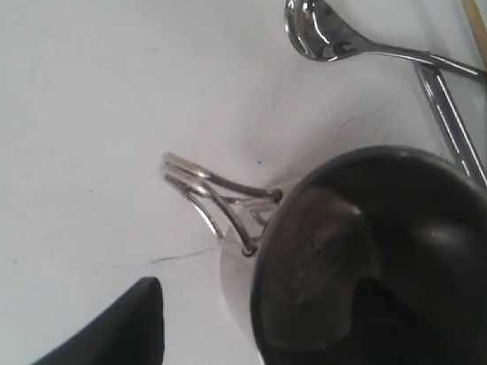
sideways move needed to align with the mug located at (x=397, y=230)? Use a full sentence.

To line the gripper up with the mug located at (x=397, y=230), it needs to move 5.5 centimeters right.

What is the depth gap between the gripper fingertips and the mug located at (x=397, y=230), along the approach direction only? Use a full sentence.

Measured along the approach axis, the fingertips are short of the mug located at (x=397, y=230) by 5.6 centimeters.

